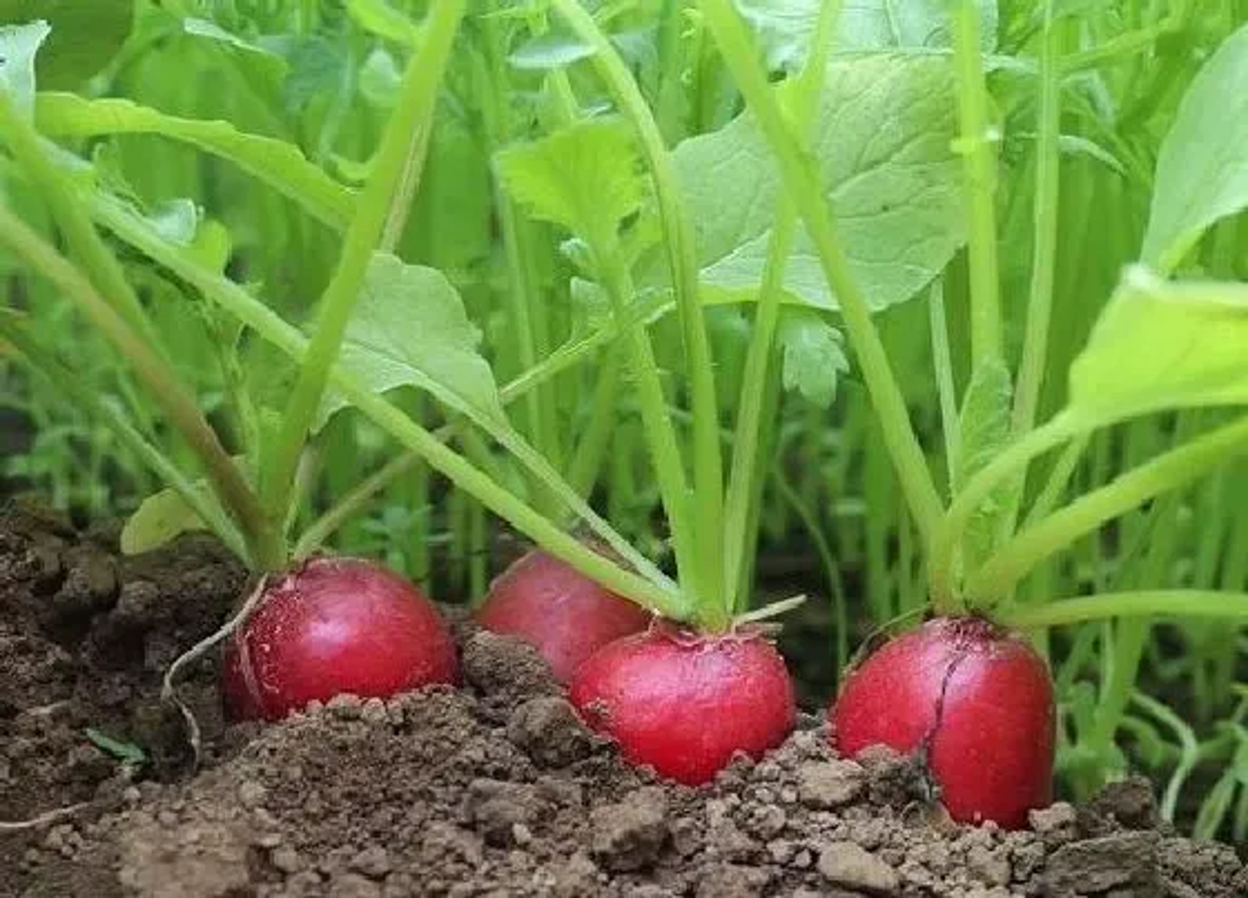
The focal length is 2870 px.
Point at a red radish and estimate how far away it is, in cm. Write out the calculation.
Position in the image: (335, 640)
Edge pixels: (226, 662), (442, 620)
Size in the image = √((442 − 226)² + (662 − 620)²) = 220 px
Real size ≈ 3.2 cm
Depth = focal length × real size / size in the image = 2870 × 3.2 / 220 = 41.7 cm
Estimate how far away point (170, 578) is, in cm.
44.9
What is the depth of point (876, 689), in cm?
39.5
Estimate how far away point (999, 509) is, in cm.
39.0
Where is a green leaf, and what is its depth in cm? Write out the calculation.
Position in the image: (206, 139)
Edge pixels: (39, 96), (353, 197)
Size in the image = √((353 − 39)² + (197 − 96)²) = 330 px
Real size ≈ 4.7 cm
Depth = focal length × real size / size in the image = 2870 × 4.7 / 330 = 40.9 cm
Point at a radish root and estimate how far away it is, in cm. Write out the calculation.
Position in the image: (197, 656)
Edge pixels: (188, 740), (264, 576)
Size in the image = √((264 − 188)² + (740 − 576)²) = 181 px
Real size ≈ 2.6 cm
Depth = focal length × real size / size in the image = 2870 × 2.6 / 181 = 41.2 cm
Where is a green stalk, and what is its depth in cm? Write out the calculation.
Position in the image: (417, 435)
Edge pixels: (92, 208), (685, 618)
Size in the image = √((685 − 92)² + (618 − 208)²) = 721 px
Real size ≈ 9.9 cm
Depth = focal length × real size / size in the image = 2870 × 9.9 / 721 = 39.4 cm
